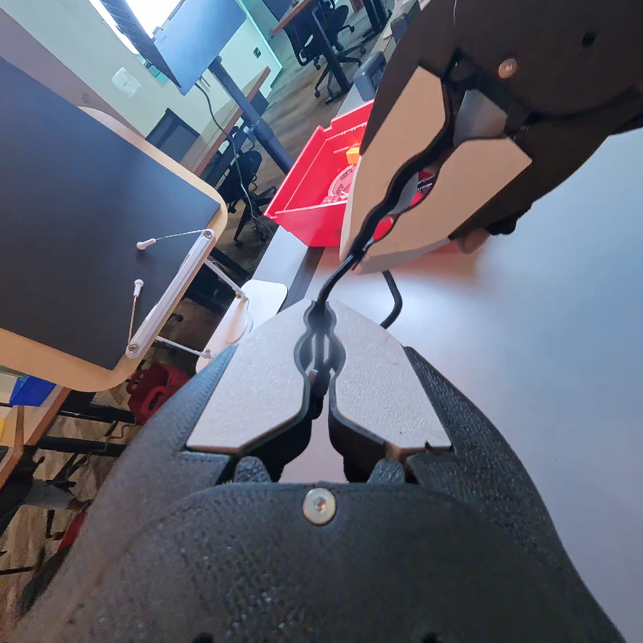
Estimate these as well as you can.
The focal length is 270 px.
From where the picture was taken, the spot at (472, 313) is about 283 mm away.
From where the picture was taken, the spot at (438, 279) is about 324 mm away.
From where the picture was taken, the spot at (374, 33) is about 3118 mm away.
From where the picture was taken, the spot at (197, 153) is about 1783 mm away.
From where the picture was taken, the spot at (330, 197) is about 501 mm away.
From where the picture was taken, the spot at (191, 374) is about 2004 mm away.
